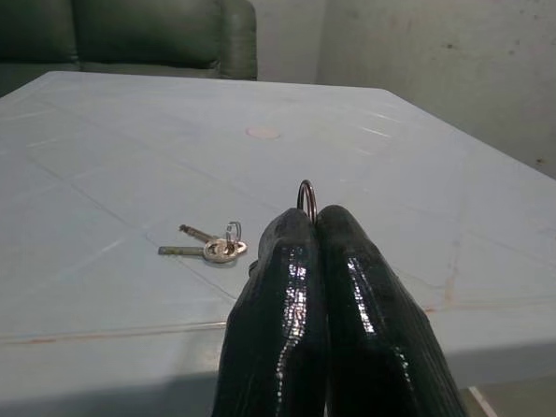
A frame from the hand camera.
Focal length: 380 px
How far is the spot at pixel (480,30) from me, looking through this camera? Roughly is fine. 33 in
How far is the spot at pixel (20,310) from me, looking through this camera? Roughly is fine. 8 in
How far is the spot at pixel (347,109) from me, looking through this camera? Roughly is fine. 29 in
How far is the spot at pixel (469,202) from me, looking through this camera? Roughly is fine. 16 in
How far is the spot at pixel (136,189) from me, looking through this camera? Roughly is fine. 14 in
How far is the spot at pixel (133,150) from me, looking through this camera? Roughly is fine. 17 in
